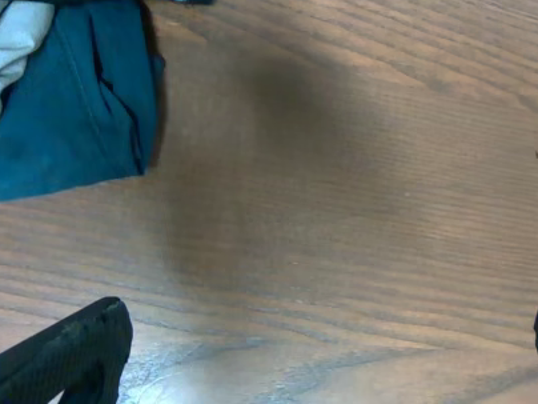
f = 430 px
How far to the left or right of where the gripper is pointing is the dark blue garment near (72, 139) (inches)?
5.2 inches left
how far forward along the tool axis is the dark blue garment near (72, 139) relative to the finger tips
Give it in inches.
5.1 inches
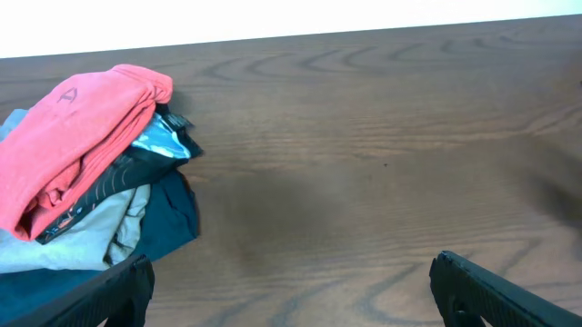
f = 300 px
How far to the left or right of where the gripper is pointing is the dark blue garment near (31, 287) (inches)?
11.8 inches left
how far forward along the tool axis is the dark blue garment near (31, 287) relative to the finger tips
Give it in inches.
6.6 inches
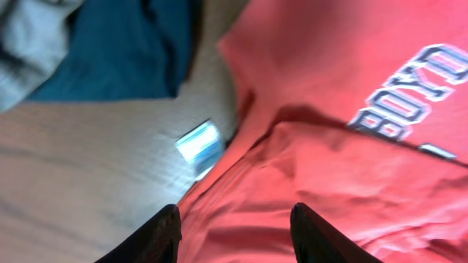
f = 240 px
How far to the left or right of where the gripper is pointing is the dark blue garment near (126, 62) (inches)?
2.6 inches left
how far forward along the tool axis is the dark blue garment relative to the finger tips
Give it in inches.
3.0 inches
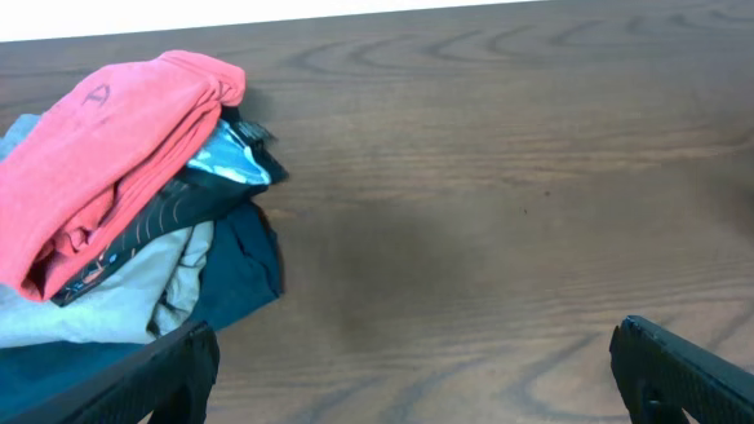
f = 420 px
How far to the left or right of where the gripper is pointing is the dark blue garment near (44, 367) (inches)?
11.9 inches left
how far forward along the tool axis is the dark blue garment near (44, 367) relative to the finger tips
Give it in inches.
6.6 inches
